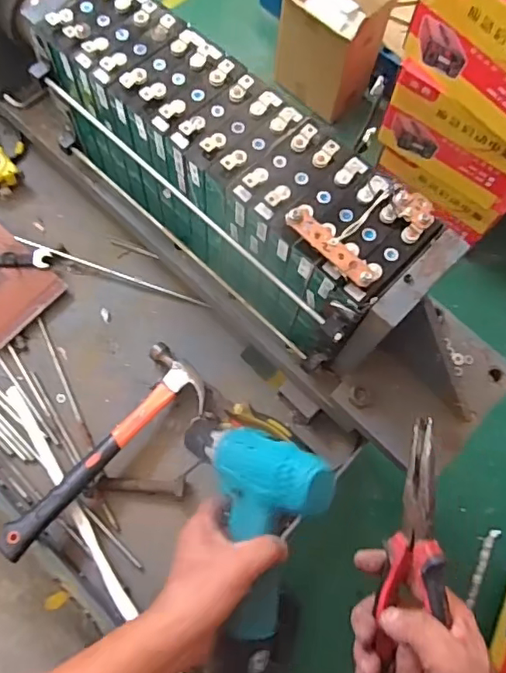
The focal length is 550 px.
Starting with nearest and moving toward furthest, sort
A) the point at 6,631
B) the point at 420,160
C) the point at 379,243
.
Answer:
the point at 379,243, the point at 6,631, the point at 420,160

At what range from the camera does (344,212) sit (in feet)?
1.859

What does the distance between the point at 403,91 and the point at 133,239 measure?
2.776ft

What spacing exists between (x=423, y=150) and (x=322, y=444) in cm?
96.6

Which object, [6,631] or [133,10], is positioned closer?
[133,10]

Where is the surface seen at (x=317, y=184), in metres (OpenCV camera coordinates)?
(0.067, -0.161, 0.578)

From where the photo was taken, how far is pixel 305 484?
458mm

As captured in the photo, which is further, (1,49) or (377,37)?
(377,37)

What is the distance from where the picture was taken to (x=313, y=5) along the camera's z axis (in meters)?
1.591

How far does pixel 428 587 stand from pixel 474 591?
1139 millimetres

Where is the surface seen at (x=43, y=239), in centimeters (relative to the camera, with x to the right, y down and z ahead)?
(-32.9, -15.2, 86.2)

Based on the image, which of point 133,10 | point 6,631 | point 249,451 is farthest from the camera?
point 6,631

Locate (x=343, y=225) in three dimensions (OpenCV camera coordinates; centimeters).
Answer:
(9.2, -11.3, 55.8)

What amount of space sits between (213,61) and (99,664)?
59.7 centimetres

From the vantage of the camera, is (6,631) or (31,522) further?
(6,631)

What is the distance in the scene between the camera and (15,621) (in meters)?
1.206

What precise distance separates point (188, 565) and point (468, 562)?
1188mm

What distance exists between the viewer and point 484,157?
4.305 ft

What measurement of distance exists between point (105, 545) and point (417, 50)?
1193 mm

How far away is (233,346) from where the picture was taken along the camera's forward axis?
82.3 cm

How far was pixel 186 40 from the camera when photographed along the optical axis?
0.624 meters

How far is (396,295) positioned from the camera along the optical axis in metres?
0.539

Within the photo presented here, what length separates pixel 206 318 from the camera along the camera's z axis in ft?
2.735
